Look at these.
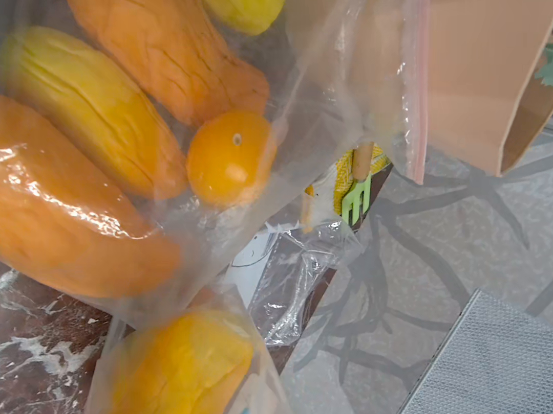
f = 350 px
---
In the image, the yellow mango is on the left.
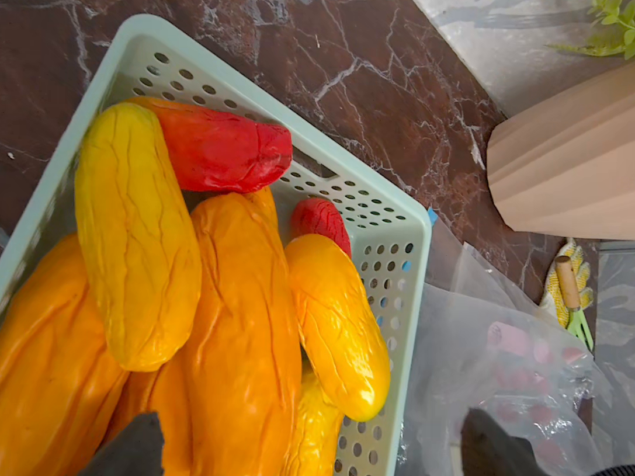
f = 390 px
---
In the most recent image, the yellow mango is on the left.
